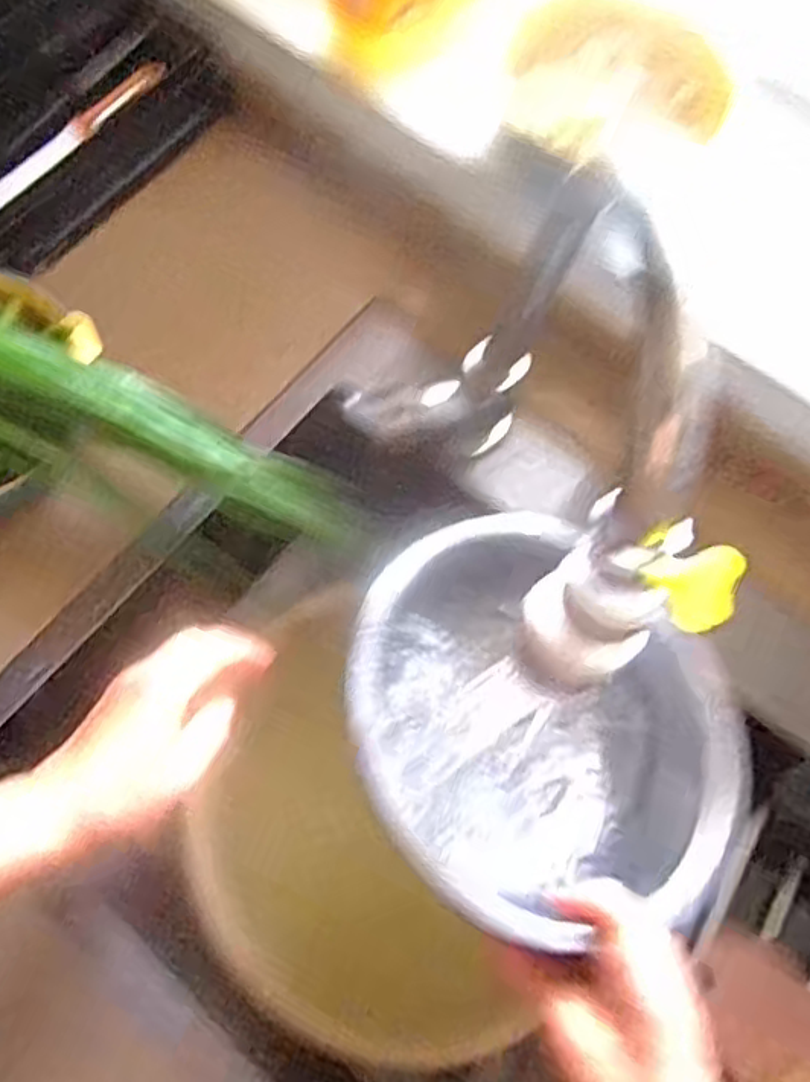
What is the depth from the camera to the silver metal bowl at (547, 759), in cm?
50.9
